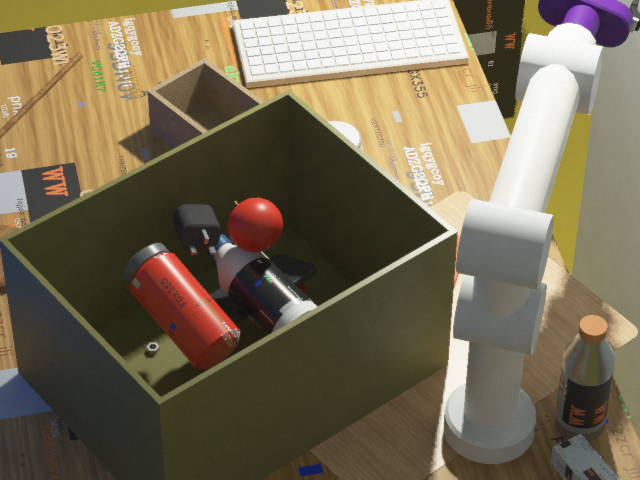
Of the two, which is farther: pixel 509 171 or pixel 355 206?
pixel 355 206

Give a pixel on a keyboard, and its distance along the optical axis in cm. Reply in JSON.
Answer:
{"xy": [348, 42], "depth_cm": 287.8}

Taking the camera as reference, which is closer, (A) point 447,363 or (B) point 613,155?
(A) point 447,363

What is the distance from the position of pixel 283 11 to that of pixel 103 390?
84.6cm

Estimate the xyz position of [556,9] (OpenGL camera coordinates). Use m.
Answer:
(0.283, 0.276, -2.556)

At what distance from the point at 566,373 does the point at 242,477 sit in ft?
1.226

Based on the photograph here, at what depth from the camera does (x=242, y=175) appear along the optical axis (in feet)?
8.294

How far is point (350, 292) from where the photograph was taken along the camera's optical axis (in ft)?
7.450

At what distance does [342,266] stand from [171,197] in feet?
0.799

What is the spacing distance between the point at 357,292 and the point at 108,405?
0.292m

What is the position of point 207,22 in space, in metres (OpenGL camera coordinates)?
(-0.154, 0.298, -2.933)

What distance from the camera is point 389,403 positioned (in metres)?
2.451

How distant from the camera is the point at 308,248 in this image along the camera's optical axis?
2622 mm

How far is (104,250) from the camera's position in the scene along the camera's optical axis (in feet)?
8.013

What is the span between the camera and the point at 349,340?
7.619ft

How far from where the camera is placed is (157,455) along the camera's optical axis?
223.1 cm

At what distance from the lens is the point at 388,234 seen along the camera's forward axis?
8.045 feet
